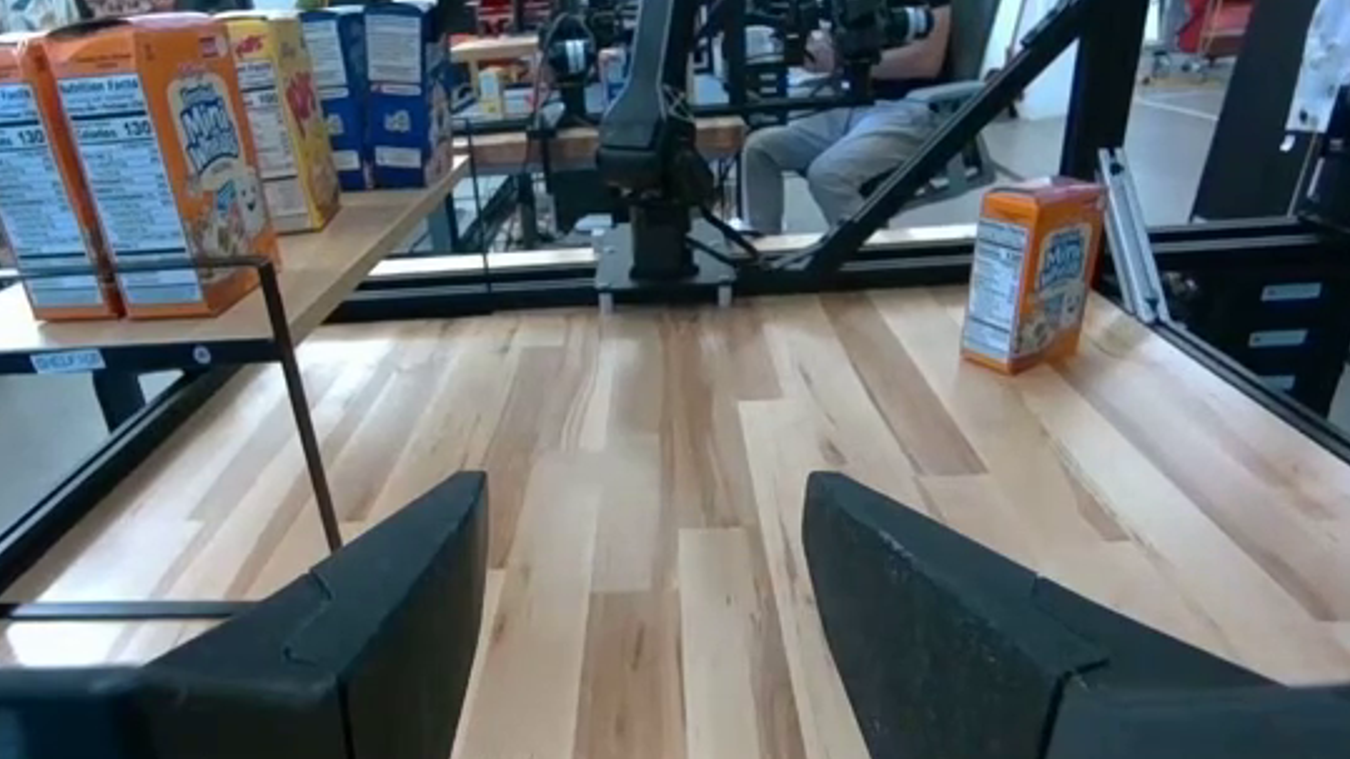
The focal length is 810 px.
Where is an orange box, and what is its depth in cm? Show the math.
Location: (1033, 274)
Endpoints: (1017, 372), (1047, 181)
Size in pixels = sqrt((1047 - 1017)^2 + (372 - 181)^2) = 193 px
Physical size ≈ 13.0 cm
Distance = focal length * physical size / size in pixels = 810 * 13.0 / 193 = 54.6 cm
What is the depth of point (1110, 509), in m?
0.416
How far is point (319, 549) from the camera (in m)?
0.447
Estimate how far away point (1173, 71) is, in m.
4.643
